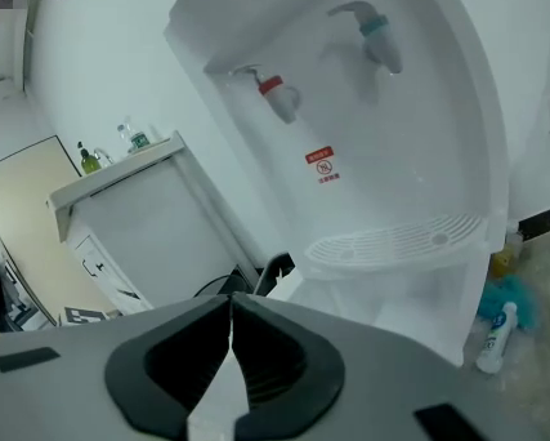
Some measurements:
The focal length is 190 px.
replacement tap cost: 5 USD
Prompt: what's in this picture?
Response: A tilted close-up of a white water dispenser with two taps, seen past a gripper, with a white counter off to the left.

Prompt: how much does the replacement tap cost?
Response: 5 USD

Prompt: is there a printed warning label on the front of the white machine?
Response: Yes, there is.

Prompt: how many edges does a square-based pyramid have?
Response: 8 edges

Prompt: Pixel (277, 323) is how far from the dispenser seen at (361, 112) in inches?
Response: Approx. 8.4 inches.

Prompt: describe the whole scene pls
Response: A white water dispenser with one red-marked tap and one teal-marked tap fills much of the view, which is tilted. To the left is a white cabinet or counter with bottles on top, and on the floor at right are a white bottle and some teal material. The gripper's dark fingers and grey body are at the bottom.

